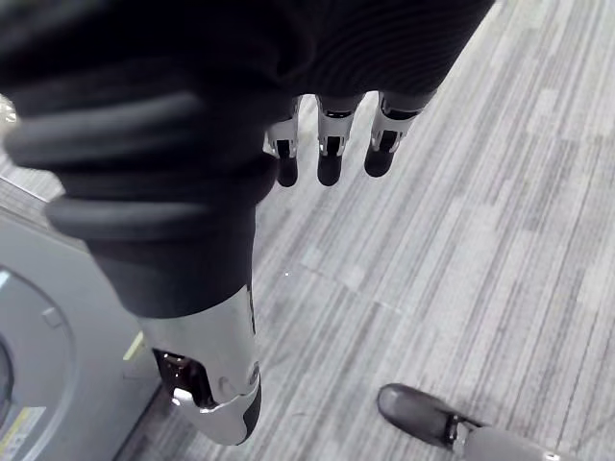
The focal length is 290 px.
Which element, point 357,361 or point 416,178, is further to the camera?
point 416,178

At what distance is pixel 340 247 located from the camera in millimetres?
634

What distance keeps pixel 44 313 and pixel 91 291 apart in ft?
0.188

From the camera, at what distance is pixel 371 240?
620 millimetres

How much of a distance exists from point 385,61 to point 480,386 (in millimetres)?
550

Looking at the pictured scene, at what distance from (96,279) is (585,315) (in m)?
0.755

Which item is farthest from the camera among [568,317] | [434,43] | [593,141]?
[593,141]

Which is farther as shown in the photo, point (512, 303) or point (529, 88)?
point (529, 88)

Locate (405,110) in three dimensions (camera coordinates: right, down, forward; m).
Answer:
(0.038, -0.047, 0.105)

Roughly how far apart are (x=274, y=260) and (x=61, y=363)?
404 millimetres

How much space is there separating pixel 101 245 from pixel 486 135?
789 mm

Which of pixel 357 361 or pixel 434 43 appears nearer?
pixel 434 43

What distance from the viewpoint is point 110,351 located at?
1.555ft

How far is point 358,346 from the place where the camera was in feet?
1.759

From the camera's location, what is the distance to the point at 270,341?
58.8 cm

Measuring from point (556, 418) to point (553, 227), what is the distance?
319 millimetres

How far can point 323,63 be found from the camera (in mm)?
64

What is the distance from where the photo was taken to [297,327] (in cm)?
58.3

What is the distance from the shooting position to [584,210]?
52.6 cm

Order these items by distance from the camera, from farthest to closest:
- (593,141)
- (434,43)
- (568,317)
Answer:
(593,141) > (568,317) > (434,43)

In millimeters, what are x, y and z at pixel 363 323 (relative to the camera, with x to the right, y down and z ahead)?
(120, 155, 551)

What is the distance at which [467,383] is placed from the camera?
1.540 feet

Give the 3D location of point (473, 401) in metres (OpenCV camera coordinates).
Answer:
(0.271, 0.253, 0.457)
